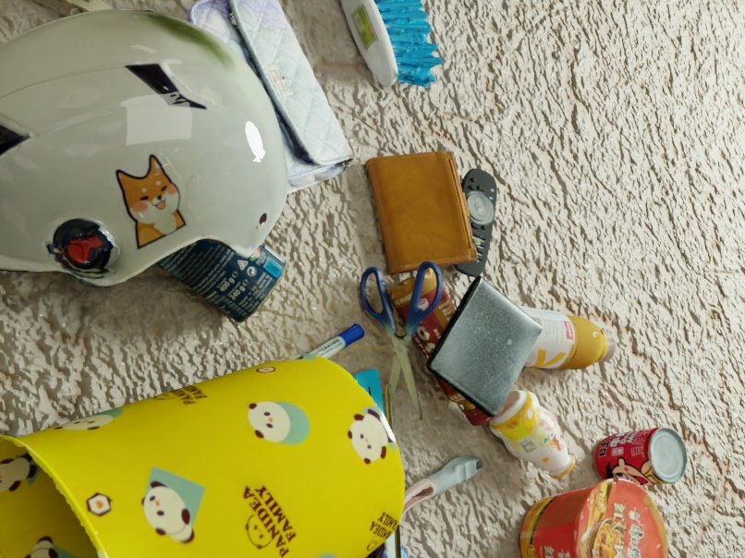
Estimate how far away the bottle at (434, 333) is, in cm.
91.3
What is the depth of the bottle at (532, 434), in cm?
95.2
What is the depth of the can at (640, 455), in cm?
101.5
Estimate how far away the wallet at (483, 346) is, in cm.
88.9
